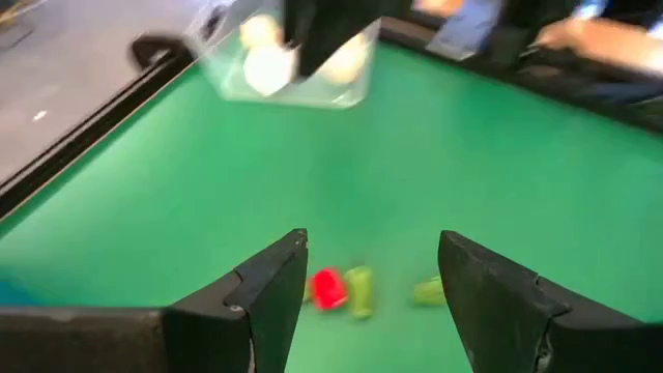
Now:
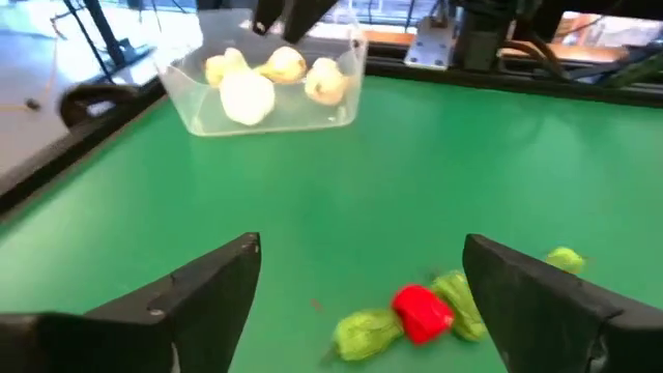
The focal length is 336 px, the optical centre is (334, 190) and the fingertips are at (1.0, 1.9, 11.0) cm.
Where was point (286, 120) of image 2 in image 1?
[302, 95]
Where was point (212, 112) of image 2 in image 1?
[240, 78]
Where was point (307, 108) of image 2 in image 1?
[320, 86]
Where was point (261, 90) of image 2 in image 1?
[281, 66]
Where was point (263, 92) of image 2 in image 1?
[282, 68]
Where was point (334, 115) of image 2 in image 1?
[343, 95]
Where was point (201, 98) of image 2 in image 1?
[232, 62]
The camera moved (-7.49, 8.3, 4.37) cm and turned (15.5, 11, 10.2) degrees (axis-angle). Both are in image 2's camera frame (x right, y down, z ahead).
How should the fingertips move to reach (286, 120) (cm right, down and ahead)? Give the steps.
In image 1: (302, 95)
Lens distortion: small
Corrected for the turn = (302, 95) rotated by (-15.5, -11, -10.2) degrees = (229, 199)
Disparity in y = 199 − 120 = 79 px
Pixels from centre = 199 − 190 = 9 px
Depth = (focal length × move down − pixels from centre × move ahead) / disparity = (336 × 8.3 − 9 × 4.37) / 79 = (2788.8 − 39.33) / 79 = 2749.47 / 79 = 34.8 cm
Right of the camera = (x − centre x) × depth / focal length = (286 − 334) × 34.8 / 336 = -5.0 cm
Down from the camera = (y − centre y) × depth / focal length = (120 − 190) × 34.8 / 336 = -7.2 cm
Offset = (right, down, depth) − fingertips = (-5.0, -7.2, 34.8) − (1.0, 1.9, 11.0) = (-6.0, -9.1, 23.8) cm
Would the fingertips close on that exact spot? no
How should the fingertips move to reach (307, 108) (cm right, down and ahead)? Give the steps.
In image 1: (320, 86)
Lens distortion: small
Corrected for the turn = (320, 86) rotated by (-15.5, -11, -10.2) degrees = (246, 188)
Disparity in y = 188 − 108 = 80 px
Pixels from centre = 188 − 190 = -2 px
Depth = (focal length × move down − pixels from centre × move ahead) / disparity = (336 × 8.3 − (-2) × 4.37) / 80 = (2788.8 − (-8.74)) / 80 = 2797.54 / 80 = 35.0 cm
Right of the camera = (x − centre x) × depth / focal length = (307 − 334) × 35.0 / 336 = -2.8 cm
Down from the camera = (y − centre y) × depth / focal length = (108 − 190) × 35.0 / 336 = -8.5 cm
Offset = (right, down, depth) − fingertips = (-2.8, -8.5, 35.0) − (1.0, 1.9, 11.0) = (-3.8, -10.4, 24.0) cm
Would the fingertips close on that exact spot? no
